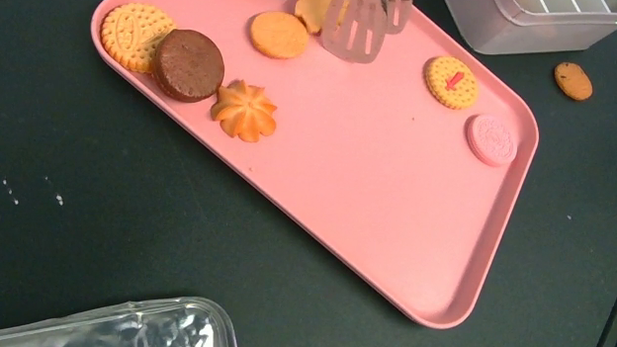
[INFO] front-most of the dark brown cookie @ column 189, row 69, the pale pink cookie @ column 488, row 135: the dark brown cookie
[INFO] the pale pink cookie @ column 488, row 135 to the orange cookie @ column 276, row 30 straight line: 7 inches
